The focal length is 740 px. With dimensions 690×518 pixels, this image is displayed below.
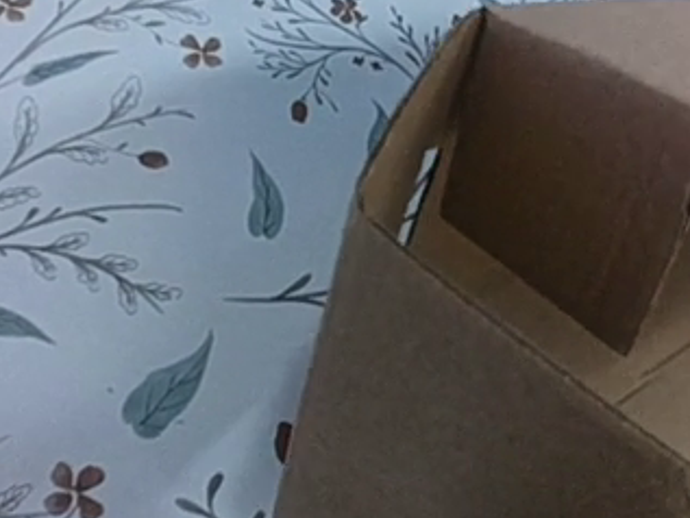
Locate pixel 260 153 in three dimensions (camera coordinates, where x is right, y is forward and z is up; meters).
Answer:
(-0.025, 0.215, 0.030)

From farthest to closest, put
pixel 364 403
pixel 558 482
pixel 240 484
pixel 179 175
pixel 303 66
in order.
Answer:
pixel 303 66 > pixel 179 175 > pixel 240 484 > pixel 364 403 > pixel 558 482

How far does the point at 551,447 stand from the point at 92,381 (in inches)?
4.84

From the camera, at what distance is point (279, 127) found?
0.22m

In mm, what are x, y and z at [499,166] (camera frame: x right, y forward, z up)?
(26, 123, 16)

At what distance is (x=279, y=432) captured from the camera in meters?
0.18

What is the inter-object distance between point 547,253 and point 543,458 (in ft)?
0.14

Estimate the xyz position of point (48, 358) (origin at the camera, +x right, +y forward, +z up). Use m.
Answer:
(-0.072, 0.170, -0.024)

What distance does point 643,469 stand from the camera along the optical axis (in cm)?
7.6

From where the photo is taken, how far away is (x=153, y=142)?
8.02 inches

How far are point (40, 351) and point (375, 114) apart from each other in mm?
128

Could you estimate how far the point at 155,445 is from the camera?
0.563 feet

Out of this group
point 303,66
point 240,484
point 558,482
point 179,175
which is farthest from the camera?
point 303,66

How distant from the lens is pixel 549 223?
11.9 cm

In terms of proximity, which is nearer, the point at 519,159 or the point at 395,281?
the point at 395,281

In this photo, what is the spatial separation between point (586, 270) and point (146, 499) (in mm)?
114

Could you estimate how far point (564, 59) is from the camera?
107 mm

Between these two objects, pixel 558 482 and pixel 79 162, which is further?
pixel 79 162

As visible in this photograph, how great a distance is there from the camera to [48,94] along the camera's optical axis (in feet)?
0.65

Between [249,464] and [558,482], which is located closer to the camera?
[558,482]

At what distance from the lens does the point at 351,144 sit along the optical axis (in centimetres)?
22.8

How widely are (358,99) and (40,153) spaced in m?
0.10
